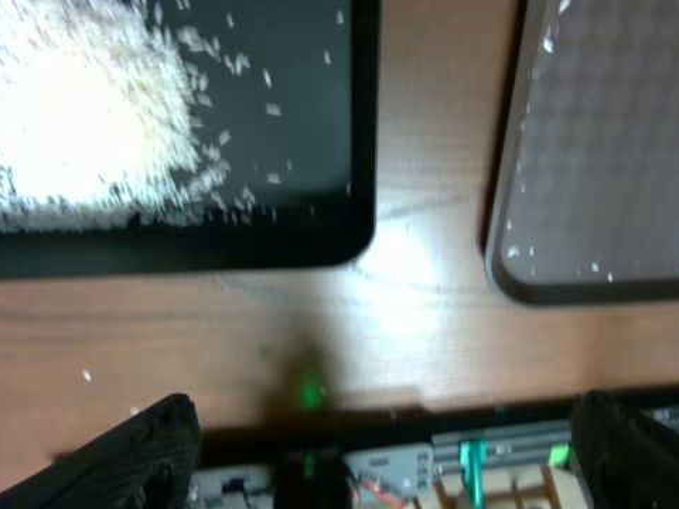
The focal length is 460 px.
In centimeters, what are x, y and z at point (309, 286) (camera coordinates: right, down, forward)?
(-1.9, 2.1, 30.8)

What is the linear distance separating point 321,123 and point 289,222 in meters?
0.062

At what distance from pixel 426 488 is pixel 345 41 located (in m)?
0.339

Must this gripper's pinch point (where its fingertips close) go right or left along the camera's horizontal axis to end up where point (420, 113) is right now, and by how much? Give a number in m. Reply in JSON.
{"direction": "right", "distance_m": 0.037}

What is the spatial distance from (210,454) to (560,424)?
0.290 m

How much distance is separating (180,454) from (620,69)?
10.71 inches

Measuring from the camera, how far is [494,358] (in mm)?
350

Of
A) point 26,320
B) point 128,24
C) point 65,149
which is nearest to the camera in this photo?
point 128,24

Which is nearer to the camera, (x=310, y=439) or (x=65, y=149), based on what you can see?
(x=65, y=149)

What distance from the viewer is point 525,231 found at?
288 mm

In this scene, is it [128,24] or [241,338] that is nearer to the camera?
[128,24]

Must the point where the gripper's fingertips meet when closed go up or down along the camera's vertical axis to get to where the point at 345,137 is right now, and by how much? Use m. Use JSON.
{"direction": "up", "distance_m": 0.098}

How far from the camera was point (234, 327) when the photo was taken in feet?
1.061

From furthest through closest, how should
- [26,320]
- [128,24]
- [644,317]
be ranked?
[644,317], [26,320], [128,24]

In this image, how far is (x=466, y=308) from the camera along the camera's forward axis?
0.323 meters

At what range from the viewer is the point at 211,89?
23.8cm

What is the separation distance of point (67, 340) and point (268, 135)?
0.661 ft

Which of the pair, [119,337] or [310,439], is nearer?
[119,337]

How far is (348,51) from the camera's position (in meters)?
0.228

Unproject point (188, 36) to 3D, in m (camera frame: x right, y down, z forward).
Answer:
(-0.071, -0.104, 0.225)

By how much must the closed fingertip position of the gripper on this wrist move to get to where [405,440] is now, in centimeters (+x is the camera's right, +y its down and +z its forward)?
(4.5, 11.6, 27.1)

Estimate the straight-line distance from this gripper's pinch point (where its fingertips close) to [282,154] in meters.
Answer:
0.188

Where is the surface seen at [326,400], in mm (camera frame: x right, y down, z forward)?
(-10, 116, 366)

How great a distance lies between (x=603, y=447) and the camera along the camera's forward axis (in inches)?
3.15

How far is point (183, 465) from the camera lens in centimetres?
9.2

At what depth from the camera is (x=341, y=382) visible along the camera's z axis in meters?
0.357

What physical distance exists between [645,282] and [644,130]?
0.389 feet
